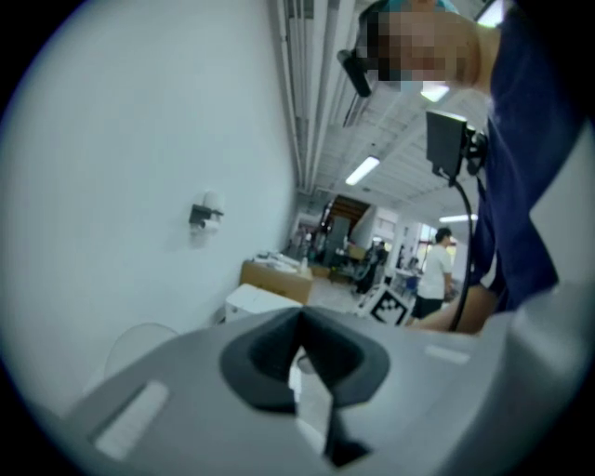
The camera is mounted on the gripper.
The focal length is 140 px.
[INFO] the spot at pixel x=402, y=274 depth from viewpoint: 3350 millimeters
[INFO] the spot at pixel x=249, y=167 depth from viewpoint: 1052 millimeters
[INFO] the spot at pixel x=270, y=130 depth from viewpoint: 1161 millimeters
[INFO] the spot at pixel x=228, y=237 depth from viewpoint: 1040 millimeters
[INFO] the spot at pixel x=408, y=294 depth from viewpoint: 3031 millimeters
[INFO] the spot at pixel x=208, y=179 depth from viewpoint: 653 millimeters
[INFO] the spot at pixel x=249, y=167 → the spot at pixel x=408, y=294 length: 4404 millimeters
